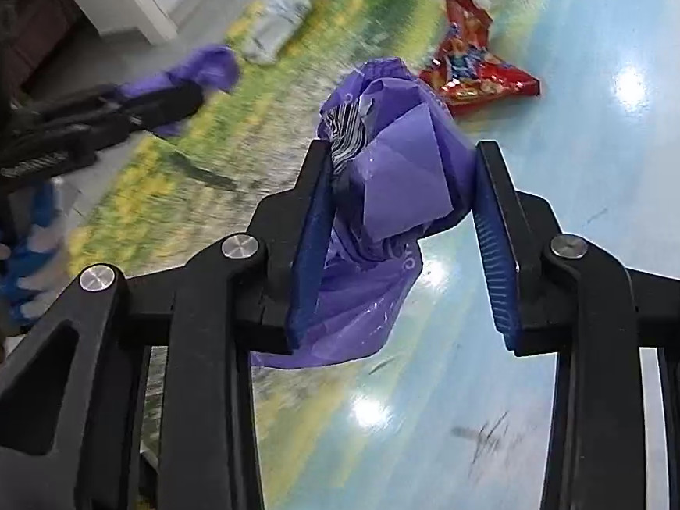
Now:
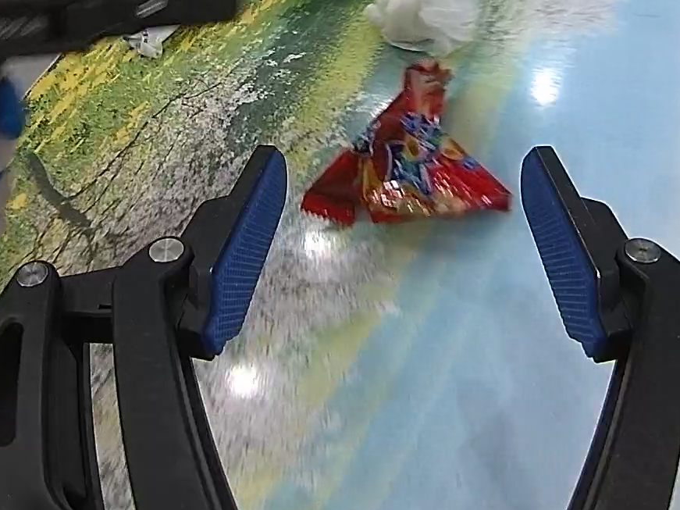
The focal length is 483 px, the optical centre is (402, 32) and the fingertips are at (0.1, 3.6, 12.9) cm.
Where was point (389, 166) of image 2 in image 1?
[449, 70]
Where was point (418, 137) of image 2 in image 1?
[467, 51]
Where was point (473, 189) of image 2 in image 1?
[509, 79]
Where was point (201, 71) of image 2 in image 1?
[310, 63]
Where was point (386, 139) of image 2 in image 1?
[444, 53]
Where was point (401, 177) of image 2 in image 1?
[458, 75]
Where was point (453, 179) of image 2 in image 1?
[494, 74]
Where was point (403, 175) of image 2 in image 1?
[458, 72]
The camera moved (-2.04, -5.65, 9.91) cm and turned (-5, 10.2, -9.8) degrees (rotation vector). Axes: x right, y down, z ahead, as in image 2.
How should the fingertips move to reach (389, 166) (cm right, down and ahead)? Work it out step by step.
Same point in image 1: (449, 70)
Lens distortion: small
Corrected for the turn = (449, 70) rotated by (5, -10.2, 9.8) degrees = (360, 28)
Disparity in y = 28 - 166 = -138 px
Pixels from centre = 28 - 32 = -4 px
Depth = (focal length * move down - pixels from centre * move ahead) / disparity = (483 * (-5.65) - (-4) * 9.91) / (-138) = (-2728.95 - (-39.64)) / (-138) = -2689.31 / (-138) = 19.5 cm
Right of the camera ≈ -0.5 cm
Down from the camera ≈ 5.6 cm
Offset = (right, down, depth) - fingertips = (-0.5, 5.6, 19.5) - (0.1, 3.6, 12.9) = (-0.6, 2.0, 6.6) cm
Between the fingers? no
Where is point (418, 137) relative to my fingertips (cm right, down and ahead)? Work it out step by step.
Same point in image 1: (467, 51)
Lens distortion: small
Corrected for the turn = (467, 51) rotated by (5, -10.2, 9.8) degrees = (380, 12)
Disparity in y = 12 - 137 = -125 px
Pixels from centre = 12 - 32 = -20 px
Depth = (focal length * move down - pixels from centre * move ahead) / disparity = (483 * (-5.65) - (-20) * 9.91) / (-125) = (-2728.95 - (-198.2)) / (-125) = -2530.75 / (-125) = 20.2 cm
Right of the camera = (x - centre x) * depth / focal length = (418 - 402) * 20.2 / 483 = 0.7 cm
Down from the camera = (y - centre y) * depth / focal length = (137 - 32) * 20.2 / 483 = 4.4 cm
Offset = (right, down, depth) - fingertips = (0.7, 4.4, 20.2) - (0.1, 3.6, 12.9) = (0.6, 0.8, 7.3) cm
Between the fingers? no
